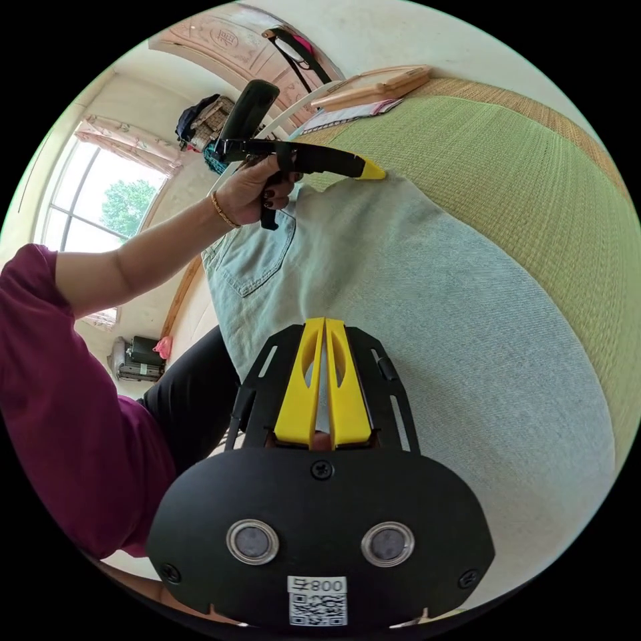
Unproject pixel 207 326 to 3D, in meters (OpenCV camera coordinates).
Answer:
(-1.277, -0.002, 1.836)

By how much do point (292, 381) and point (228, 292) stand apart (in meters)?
0.327

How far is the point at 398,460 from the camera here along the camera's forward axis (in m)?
0.046

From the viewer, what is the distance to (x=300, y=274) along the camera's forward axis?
0.256 metres

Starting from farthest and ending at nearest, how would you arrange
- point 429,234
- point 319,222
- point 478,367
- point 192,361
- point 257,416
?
point 192,361
point 319,222
point 429,234
point 478,367
point 257,416

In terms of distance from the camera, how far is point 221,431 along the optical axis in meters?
0.361

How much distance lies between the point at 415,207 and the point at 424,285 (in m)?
0.102

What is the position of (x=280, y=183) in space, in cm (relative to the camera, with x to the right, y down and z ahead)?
(-5.9, -19.6, 21.1)

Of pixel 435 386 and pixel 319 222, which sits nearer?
pixel 435 386

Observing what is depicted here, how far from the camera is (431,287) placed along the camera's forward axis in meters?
0.158

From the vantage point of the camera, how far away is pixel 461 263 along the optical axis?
0.468 feet

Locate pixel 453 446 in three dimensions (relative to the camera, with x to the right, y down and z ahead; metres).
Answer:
(0.105, 0.097, 0.111)

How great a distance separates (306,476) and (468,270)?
193 millimetres

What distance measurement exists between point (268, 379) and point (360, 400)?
0.040m

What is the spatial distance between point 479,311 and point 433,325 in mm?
45

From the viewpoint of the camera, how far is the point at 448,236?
5.98 inches

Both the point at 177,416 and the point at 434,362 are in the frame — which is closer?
the point at 434,362

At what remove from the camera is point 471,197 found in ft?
0.519

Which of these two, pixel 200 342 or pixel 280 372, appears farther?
pixel 200 342

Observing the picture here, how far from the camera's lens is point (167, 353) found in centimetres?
261.4

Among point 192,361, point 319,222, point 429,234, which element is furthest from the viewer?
point 192,361

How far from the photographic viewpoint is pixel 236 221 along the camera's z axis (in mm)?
244

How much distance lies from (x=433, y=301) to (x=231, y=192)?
279 millimetres
